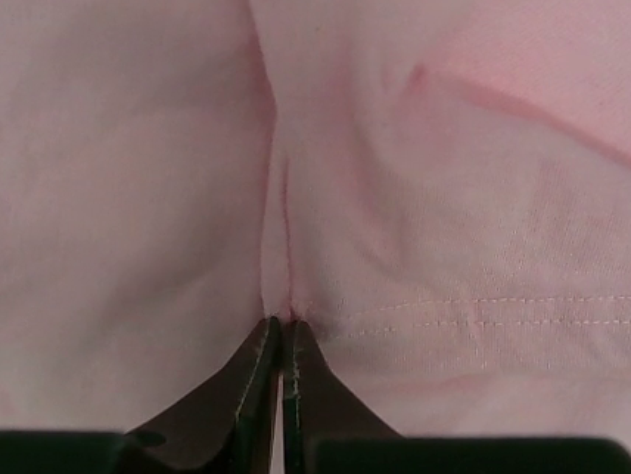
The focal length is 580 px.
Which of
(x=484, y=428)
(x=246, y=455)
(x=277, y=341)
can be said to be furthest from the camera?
(x=484, y=428)

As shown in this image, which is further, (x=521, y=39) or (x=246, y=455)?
(x=521, y=39)

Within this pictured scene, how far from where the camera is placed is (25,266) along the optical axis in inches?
5.59

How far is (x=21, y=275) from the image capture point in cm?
14.3

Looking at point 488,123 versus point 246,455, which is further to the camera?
point 488,123

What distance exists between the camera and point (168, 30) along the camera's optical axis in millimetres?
130

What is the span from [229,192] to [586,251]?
0.090 meters

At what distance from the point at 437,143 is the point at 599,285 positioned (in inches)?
2.19

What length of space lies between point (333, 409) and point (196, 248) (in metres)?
0.068

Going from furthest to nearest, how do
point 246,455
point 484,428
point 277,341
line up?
point 484,428 → point 277,341 → point 246,455

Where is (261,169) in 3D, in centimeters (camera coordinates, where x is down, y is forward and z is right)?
(-1.6, 13.9, -1.3)

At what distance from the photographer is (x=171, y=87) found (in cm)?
13.3

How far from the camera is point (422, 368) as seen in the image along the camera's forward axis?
0.149 metres

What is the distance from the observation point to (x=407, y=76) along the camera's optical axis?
0.134 meters

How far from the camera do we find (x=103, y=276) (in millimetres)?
144

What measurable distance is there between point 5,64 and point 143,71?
3.1 centimetres

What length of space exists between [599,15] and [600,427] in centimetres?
10.8

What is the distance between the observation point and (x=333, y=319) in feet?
0.480

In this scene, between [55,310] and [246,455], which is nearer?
[246,455]

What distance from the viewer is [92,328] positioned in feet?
0.484

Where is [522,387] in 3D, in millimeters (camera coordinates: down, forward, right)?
(41, 154, 56)

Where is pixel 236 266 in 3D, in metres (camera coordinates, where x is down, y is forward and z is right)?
(0.008, 0.145, -0.020)

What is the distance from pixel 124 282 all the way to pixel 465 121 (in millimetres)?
92
